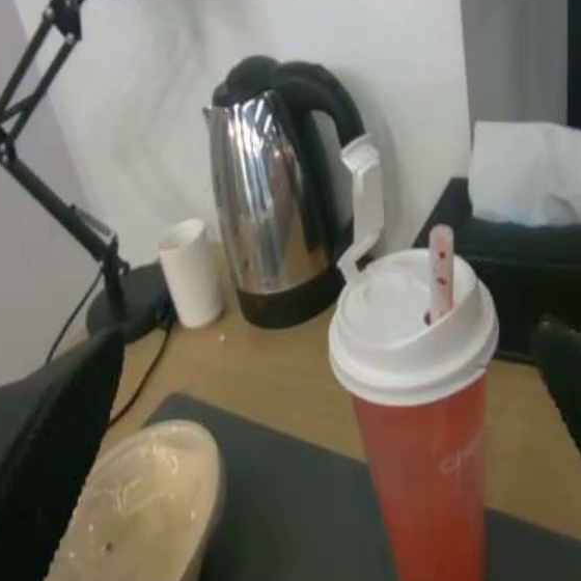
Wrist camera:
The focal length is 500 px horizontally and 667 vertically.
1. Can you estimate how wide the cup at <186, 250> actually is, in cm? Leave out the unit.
6.7
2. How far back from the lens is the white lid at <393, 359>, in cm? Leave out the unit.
24.6
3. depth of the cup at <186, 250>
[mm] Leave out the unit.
652
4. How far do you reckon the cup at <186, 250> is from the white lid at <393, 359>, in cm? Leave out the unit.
44.9
